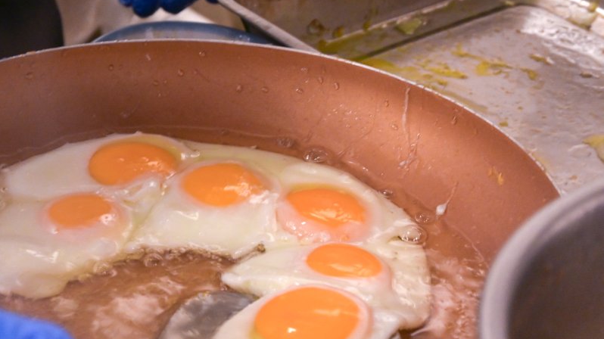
1. Okay, the orange egg yolk near x=308, y=320 versus point x=318, y=102: which one's closer to the camera? Answer in JSON.
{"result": "orange egg yolk near x=308, y=320"}
2. Which sits in front relative to the camera, point x=564, y=278 or point x=230, y=310? Answer in JSON.
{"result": "point x=564, y=278"}
3. Check whether the distance from the camera to point x=135, y=200 is below 35 inches. Answer in JSON.
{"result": true}
4. What is the distance between point x=564, y=278 and the orange egg yolk near x=308, y=320, measured point to point (inches)? Answer in JSON.
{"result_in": 4.6}
5. How far are point x=230, y=310 and point x=135, y=200 from each other (inches)? Answer in JSON.
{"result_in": 3.1}
